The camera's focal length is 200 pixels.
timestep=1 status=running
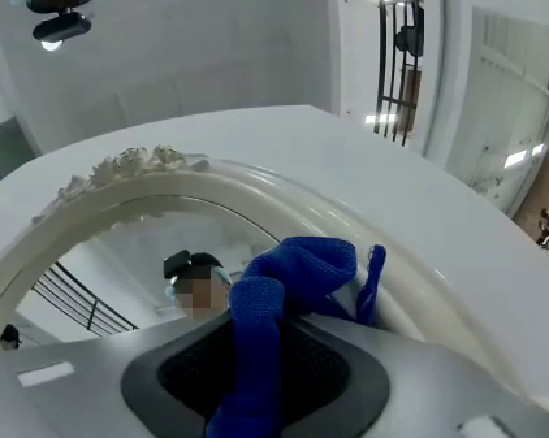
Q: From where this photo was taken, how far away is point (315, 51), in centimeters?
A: The depth at point (315, 51) is 298.7 cm.
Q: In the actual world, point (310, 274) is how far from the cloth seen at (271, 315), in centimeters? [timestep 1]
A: Measured in 3D, the distance from point (310, 274) to the cloth seen at (271, 315) is 2.9 cm.
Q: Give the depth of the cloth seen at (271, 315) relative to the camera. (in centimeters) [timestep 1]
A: The cloth seen at (271, 315) lies at roughly 8.8 cm from the camera.
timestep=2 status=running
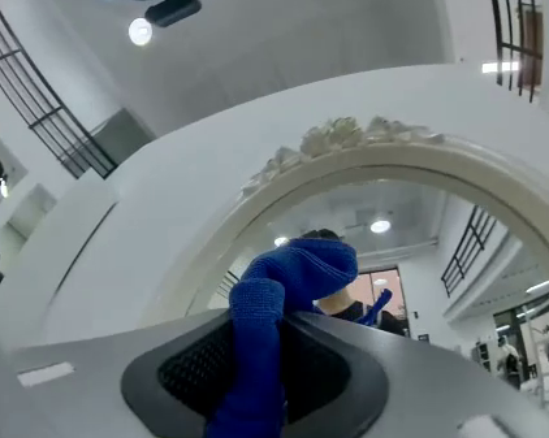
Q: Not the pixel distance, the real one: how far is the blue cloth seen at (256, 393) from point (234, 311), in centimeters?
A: The blue cloth seen at (256, 393) and point (234, 311) are 4.4 cm apart.
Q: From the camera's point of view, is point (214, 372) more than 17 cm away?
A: no
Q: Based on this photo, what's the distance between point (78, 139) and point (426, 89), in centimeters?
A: Point (426, 89) lies at a distance from point (78, 139) of about 451.1 cm.
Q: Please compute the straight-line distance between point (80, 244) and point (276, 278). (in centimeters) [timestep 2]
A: Measured in 3D, the distance from point (80, 244) to point (276, 278) is 120.1 cm.
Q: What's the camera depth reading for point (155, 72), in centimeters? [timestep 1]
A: The distance from the camera to point (155, 72) is 257.2 cm.
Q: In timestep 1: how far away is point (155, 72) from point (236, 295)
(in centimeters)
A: Measured point to point, point (236, 295) and point (155, 72) are 414.2 cm apart.
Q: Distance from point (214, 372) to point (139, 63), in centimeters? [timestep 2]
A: As the crow flies, point (139, 63) to point (214, 372) is 486.7 cm.
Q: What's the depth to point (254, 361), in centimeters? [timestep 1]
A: Point (254, 361) sits 8.1 cm from the camera.
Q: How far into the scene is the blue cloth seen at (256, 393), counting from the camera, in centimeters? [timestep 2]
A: The distance between the lens and the blue cloth seen at (256, 393) is 7.9 cm.
